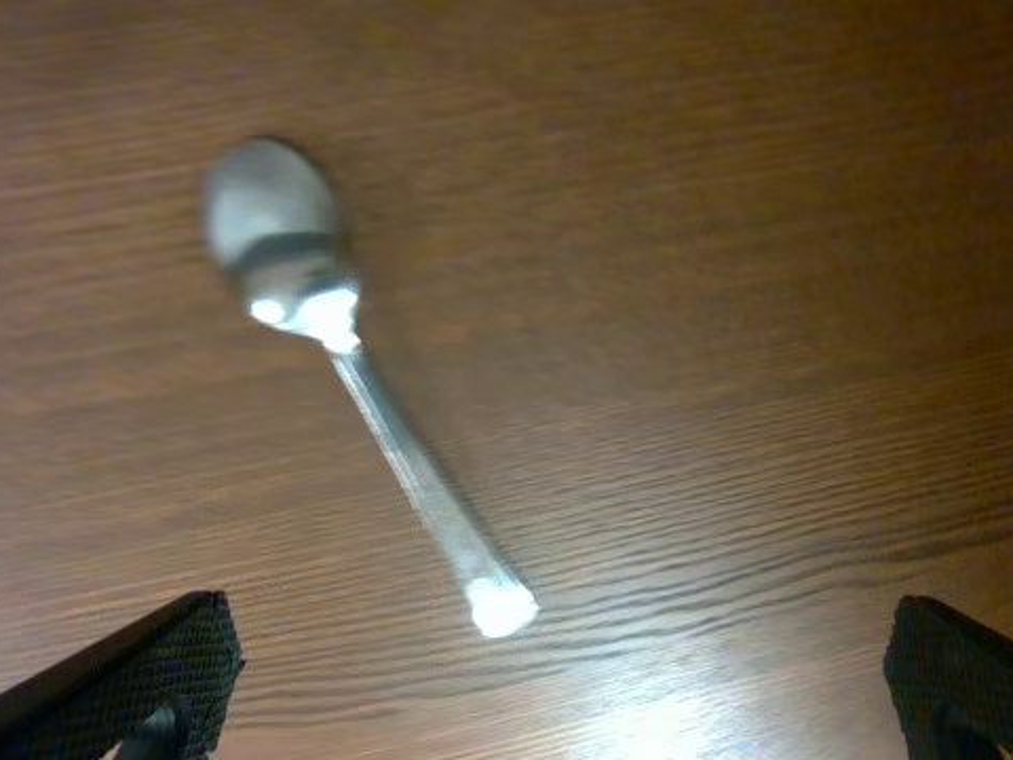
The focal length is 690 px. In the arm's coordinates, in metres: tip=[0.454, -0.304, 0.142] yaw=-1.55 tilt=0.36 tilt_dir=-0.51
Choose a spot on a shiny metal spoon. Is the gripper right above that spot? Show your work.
Shiny metal spoon: at (273, 224)
Spot straight below the gripper: (478, 425)
Offset right in the picture ≈ -0.064 m
Offset up in the picture ≈ 0.067 m
Picture right, in the arm's axes = (cos(yaw), sin(yaw)) = (cos(-1.55), sin(-1.55)) = (0.021, -1.000)
Picture up, in the arm's axes = (-sin(yaw), cos(yaw)) = (1.000, 0.021)
Move = offset right × picture right + offset up × picture up = -0.064 × (0.021, -1.000) + 0.067 × (1.000, 0.021) = (0.066, 0.065) m
Target = tip + move = (0.454, -0.304) + (0.066, 0.065) = (0.520, -0.239) m
Distance to move = √(0.066² + 0.065²) = 0.093 m
Lined up (within 0.02 m)? 0.093 ≥ 0.02, so no
